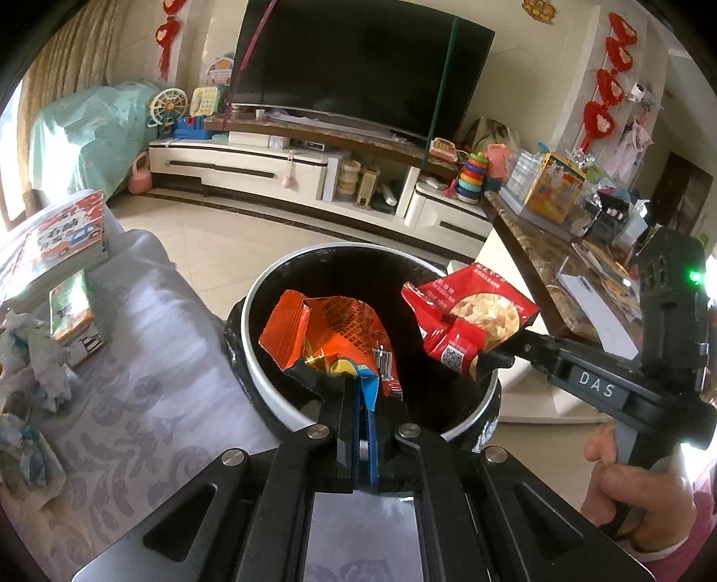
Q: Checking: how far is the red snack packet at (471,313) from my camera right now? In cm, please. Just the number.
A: 17.8
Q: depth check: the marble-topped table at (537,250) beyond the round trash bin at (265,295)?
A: yes
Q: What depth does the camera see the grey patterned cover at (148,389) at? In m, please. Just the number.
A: 0.118
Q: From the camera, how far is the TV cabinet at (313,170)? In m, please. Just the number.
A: 1.049
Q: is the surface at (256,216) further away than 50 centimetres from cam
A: yes
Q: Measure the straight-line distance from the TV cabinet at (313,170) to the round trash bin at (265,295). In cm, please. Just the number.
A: 102.4
